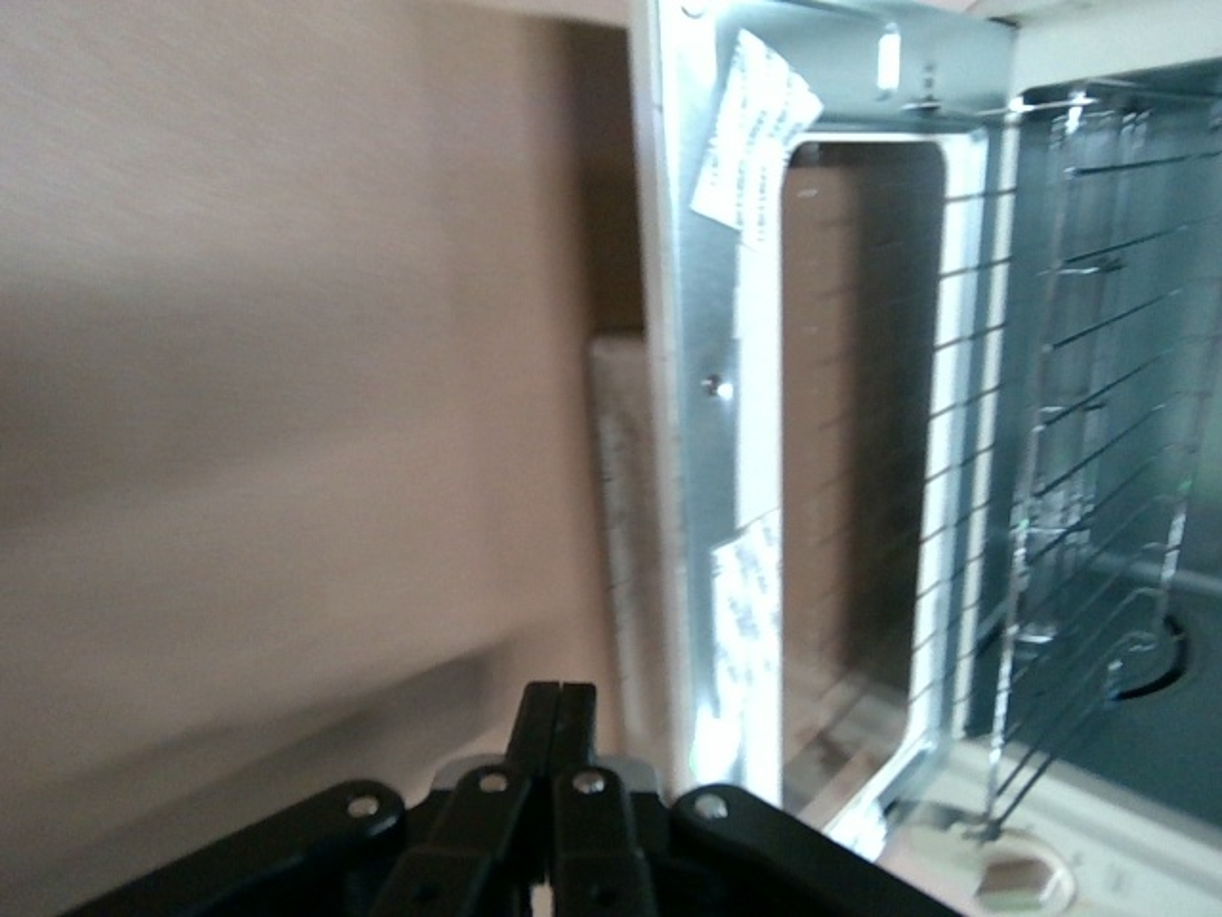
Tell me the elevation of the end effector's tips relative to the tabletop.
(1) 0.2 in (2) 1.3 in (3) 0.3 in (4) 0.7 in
(2)
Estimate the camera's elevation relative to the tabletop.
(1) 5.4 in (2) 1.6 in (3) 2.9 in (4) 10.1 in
(1)
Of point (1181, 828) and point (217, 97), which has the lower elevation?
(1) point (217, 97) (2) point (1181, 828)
(1)
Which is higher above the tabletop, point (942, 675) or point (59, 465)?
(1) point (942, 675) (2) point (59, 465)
(1)
